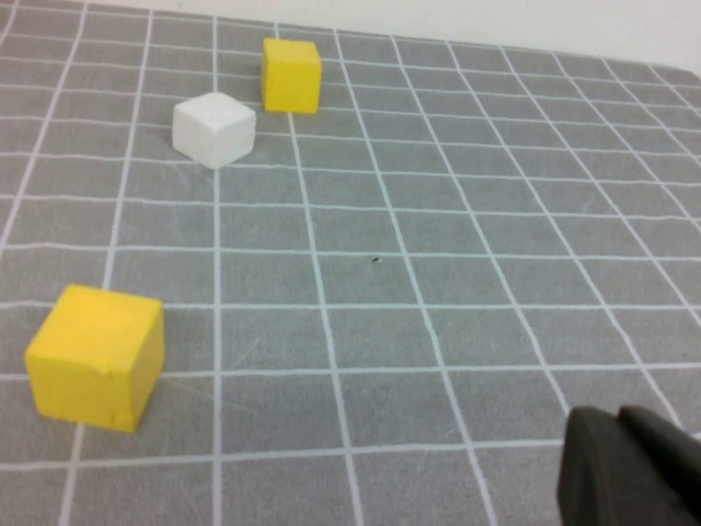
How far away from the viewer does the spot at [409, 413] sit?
Depth: 0.263 meters.

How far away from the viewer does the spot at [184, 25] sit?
Depth: 0.501 meters.

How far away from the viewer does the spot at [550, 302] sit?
Depth: 0.328 meters.

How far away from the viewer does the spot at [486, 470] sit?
Depth: 0.249 meters.

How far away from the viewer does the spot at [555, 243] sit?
Depth: 0.368 meters.

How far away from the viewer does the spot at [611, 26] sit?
Depth: 0.577 meters.

